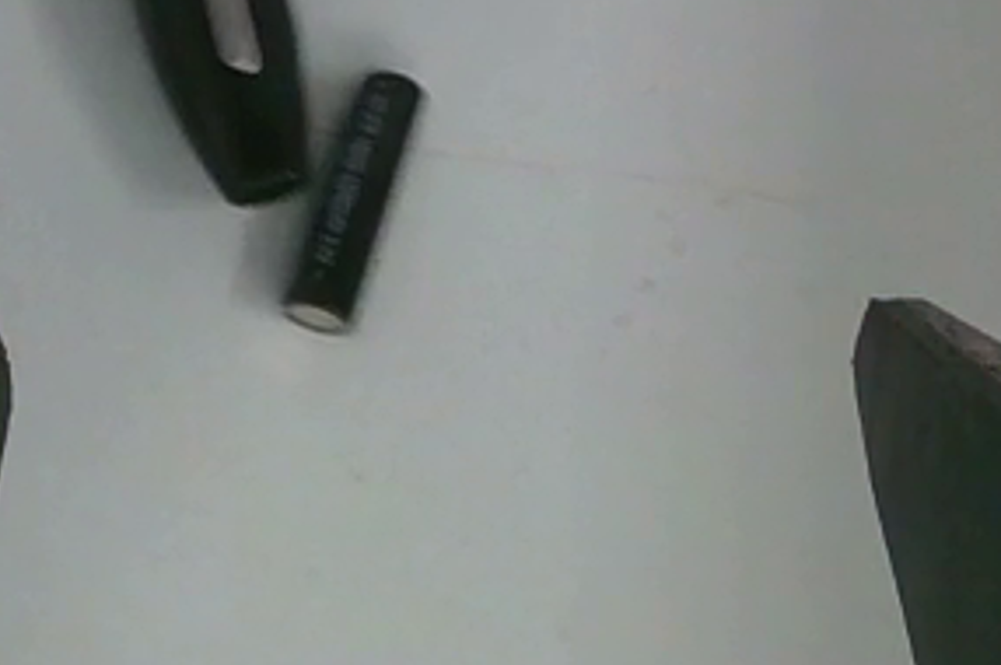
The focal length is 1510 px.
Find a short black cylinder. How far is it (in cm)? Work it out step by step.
Position in the image: (372, 138)
Edge pixels: (313, 326), (391, 75)
Apparent size = √((391 − 313)² + (326 − 75)²) = 263 px
Real size ≈ 6.7 cm
Depth = focal length × real size ÷ apparent size = 1510 × 6.7 ÷ 263 = 38.5 cm
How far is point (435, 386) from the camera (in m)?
0.36
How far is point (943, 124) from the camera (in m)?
0.43
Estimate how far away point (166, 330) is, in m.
0.35
